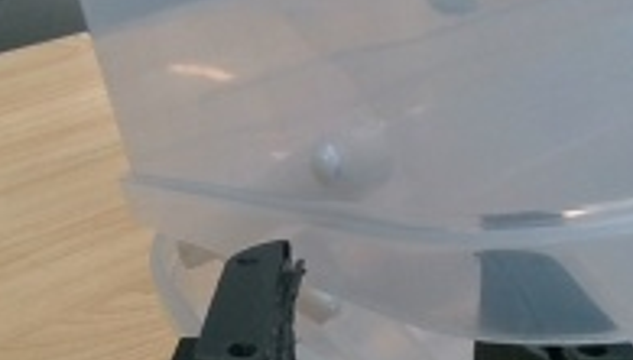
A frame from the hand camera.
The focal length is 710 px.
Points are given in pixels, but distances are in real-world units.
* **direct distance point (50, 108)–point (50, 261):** 12.9 centimetres.
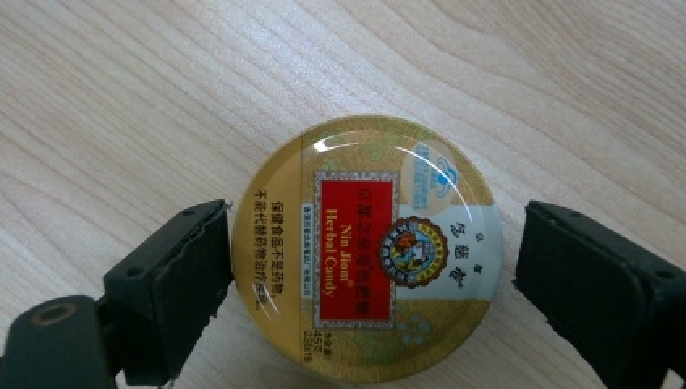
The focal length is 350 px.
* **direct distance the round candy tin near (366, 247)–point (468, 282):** 2.8 centimetres.
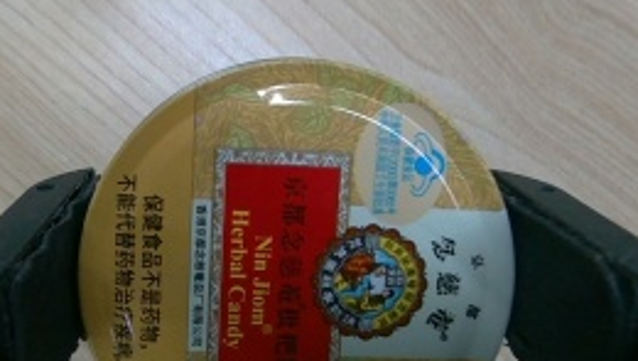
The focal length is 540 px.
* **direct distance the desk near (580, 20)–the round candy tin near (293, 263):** 14.9 centimetres.
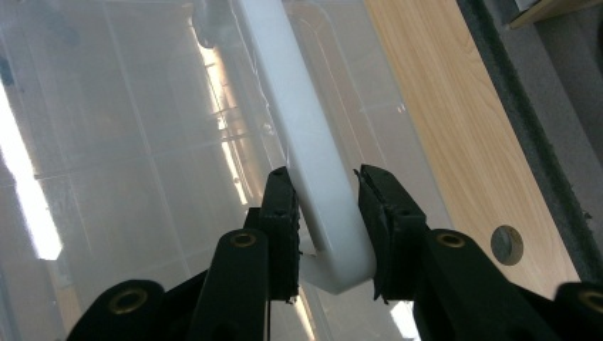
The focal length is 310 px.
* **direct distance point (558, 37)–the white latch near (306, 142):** 175.3 centimetres.
